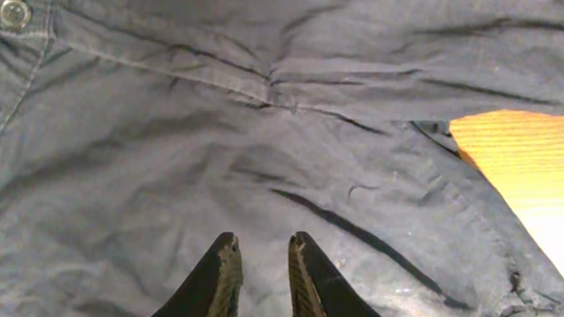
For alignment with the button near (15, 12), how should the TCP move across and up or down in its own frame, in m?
0.152 m left; 0.046 m up
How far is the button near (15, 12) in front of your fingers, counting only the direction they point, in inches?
5.7 in
